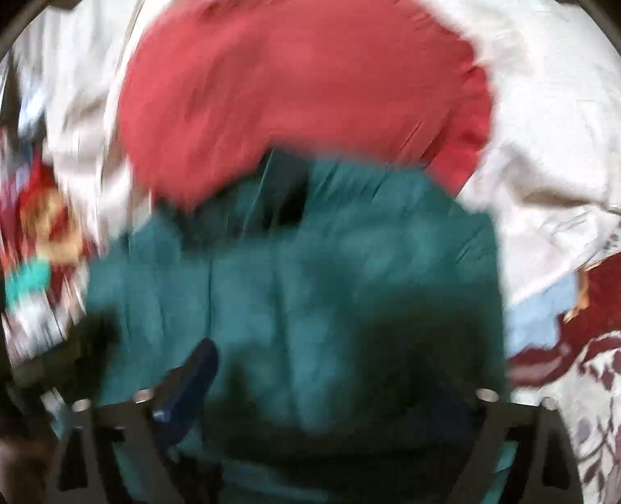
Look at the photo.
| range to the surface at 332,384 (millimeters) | 117 |
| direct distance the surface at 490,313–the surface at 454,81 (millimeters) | 204 |
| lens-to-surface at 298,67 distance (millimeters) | 166 |
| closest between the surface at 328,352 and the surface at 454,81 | surface at 328,352 |
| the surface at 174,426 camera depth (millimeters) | 59 |
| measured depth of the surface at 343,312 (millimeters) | 140 |
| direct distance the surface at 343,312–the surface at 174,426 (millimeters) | 106 |
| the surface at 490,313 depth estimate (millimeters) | 128 |
